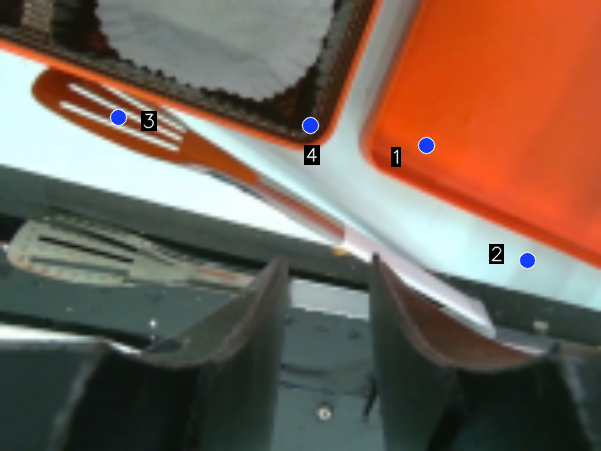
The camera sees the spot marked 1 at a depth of 22cm.
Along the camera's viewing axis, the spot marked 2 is 26cm out.
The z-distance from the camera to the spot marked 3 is 19cm.
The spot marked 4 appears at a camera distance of 17cm.
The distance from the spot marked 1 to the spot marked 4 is 9cm.
